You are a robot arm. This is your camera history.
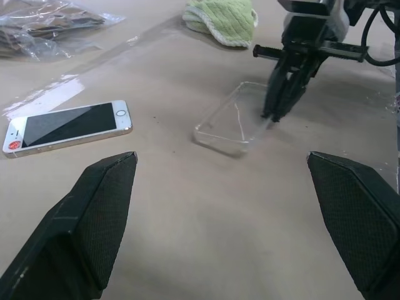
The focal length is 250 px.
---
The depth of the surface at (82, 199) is 2.5 inches.
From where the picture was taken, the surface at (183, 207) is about 7.3 inches away.
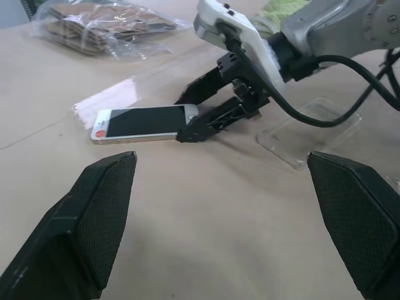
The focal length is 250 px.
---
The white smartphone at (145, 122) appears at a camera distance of 10.6 inches.
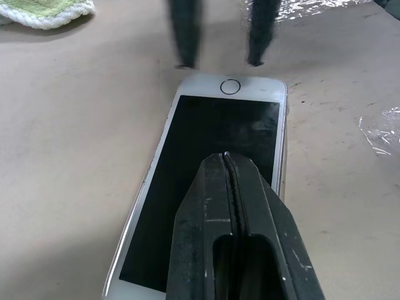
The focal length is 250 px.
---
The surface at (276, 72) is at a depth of 5.7 inches.
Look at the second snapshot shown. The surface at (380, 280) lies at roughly 2.4 inches from the camera.
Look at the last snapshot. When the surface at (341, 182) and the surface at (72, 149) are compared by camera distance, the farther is the surface at (72, 149).
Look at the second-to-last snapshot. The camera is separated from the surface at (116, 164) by 3.1 inches.
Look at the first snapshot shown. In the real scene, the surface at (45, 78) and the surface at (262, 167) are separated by 11.3 inches, point to point.
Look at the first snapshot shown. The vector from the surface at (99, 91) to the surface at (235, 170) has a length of 7.6 inches.
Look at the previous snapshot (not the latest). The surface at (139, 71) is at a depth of 14.2 inches.
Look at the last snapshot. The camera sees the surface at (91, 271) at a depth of 3.7 inches.
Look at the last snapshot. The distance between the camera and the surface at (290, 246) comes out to 2.2 inches.
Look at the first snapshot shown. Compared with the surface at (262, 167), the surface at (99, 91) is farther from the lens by 3.1 inches.
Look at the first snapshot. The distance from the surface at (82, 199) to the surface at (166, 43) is 14.9 inches.
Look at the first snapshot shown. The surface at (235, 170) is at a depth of 8.4 inches.
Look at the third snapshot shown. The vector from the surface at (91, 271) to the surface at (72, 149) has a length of 2.5 inches.
